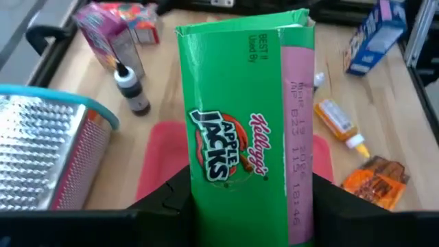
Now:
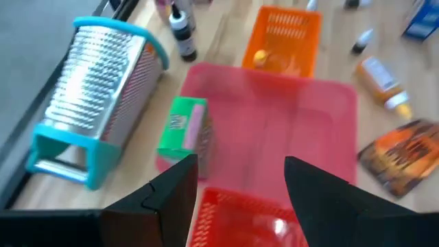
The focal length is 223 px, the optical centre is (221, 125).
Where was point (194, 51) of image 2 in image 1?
[147, 105]
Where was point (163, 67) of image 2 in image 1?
[112, 128]
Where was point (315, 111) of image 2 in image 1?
hidden
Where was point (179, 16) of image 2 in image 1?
[126, 74]
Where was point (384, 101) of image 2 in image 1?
[344, 141]
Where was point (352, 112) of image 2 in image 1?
[323, 164]
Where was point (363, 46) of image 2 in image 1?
[316, 87]
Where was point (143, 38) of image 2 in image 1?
[83, 107]
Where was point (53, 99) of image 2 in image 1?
out of view
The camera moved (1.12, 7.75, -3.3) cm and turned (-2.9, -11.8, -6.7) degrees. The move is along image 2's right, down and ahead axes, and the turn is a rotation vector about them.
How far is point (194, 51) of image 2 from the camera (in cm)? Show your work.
In image 1: (147, 105)
Lens distortion: small
Corrected for the turn = (147, 105) rotated by (2.9, 11.8, 6.7) degrees = (198, 89)
Parallax in y = 89 - 51 = 38 px
Pixels from centre = 89 - 125 = -36 px
Depth = (focal length * move down - pixels from centre * move ahead) / parallax = (223 * 7.75 - (-36) * (-3.3)) / 38 = (1728.25 - 118.8) / 38 = 1609.45 / 38 = 42.4 cm
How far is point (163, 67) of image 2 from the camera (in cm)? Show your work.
In image 1: (112, 128)
Lens distortion: small
Corrected for the turn = (112, 128) rotated by (2.9, 11.8, 6.7) degrees = (165, 108)
Parallax in y = 108 - 67 = 41 px
Pixels from centre = 108 - 125 = -17 px
Depth = (focal length * move down - pixels from centre * move ahead) / parallax = (223 * 7.75 - (-17) * (-3.3)) / 41 = (1728.25 - 56.1) / 41 = 1672.15 / 41 = 40.8 cm
